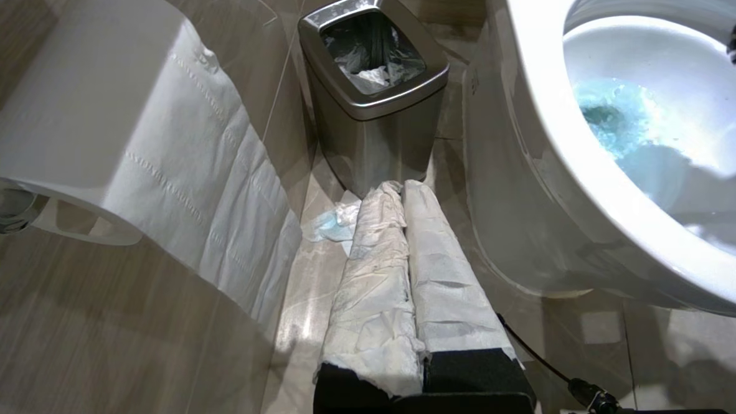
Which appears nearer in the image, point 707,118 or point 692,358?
point 707,118

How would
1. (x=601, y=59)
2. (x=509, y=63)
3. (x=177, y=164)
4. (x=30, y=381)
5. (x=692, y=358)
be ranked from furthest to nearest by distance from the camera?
(x=692, y=358), (x=601, y=59), (x=509, y=63), (x=30, y=381), (x=177, y=164)

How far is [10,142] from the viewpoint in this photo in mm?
146

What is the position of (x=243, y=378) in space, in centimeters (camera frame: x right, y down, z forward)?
(-17.6, 24.1, 55.6)

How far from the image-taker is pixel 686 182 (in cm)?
52.2

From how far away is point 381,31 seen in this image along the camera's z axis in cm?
68.6

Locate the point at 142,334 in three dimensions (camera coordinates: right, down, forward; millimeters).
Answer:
(-186, 106, 326)

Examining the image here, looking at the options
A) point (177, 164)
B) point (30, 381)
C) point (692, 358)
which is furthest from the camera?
point (692, 358)

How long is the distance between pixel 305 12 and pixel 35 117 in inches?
24.23

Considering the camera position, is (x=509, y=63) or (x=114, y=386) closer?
(x=114, y=386)

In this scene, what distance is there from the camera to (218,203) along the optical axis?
0.759 feet

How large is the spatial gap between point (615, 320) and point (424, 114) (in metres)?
0.49

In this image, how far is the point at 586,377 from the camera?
2.149 ft

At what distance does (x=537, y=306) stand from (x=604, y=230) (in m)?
0.41

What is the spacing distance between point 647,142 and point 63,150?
67.6 centimetres

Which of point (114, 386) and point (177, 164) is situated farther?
point (114, 386)

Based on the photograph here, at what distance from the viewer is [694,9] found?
0.52m

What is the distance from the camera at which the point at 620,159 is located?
593mm

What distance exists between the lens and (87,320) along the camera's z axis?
266 mm

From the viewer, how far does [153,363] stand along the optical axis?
13.57 inches

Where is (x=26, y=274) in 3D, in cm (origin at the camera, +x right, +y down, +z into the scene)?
(-19.1, 3.8, 22.0)

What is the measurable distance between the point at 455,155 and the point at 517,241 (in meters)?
0.31

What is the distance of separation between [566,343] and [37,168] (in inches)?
29.48
